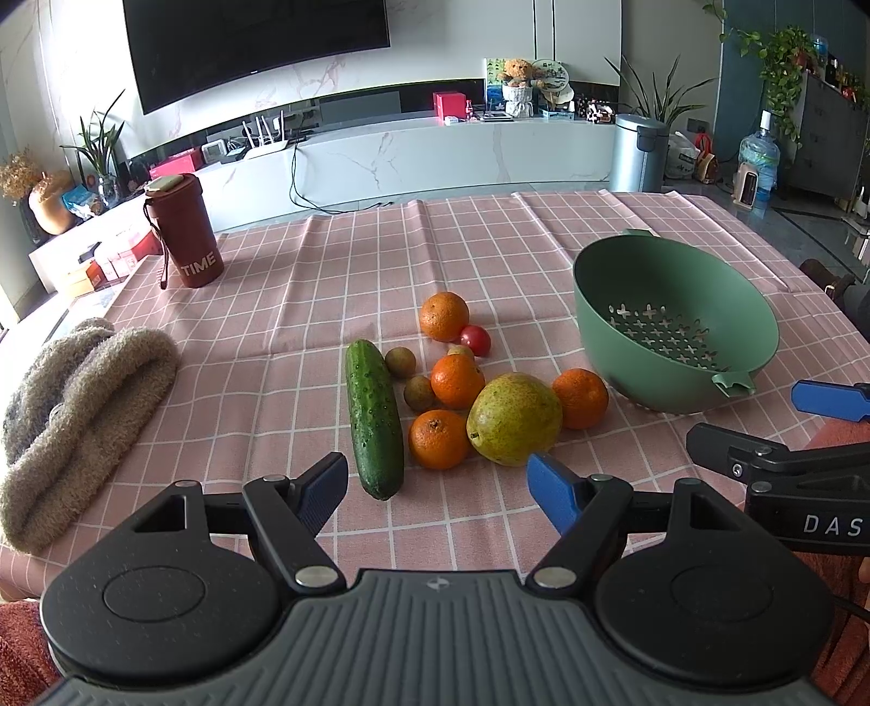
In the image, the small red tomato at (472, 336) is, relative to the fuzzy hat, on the right.
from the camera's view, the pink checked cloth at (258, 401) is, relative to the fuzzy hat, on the right.
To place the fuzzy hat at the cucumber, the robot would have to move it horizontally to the right in the image.
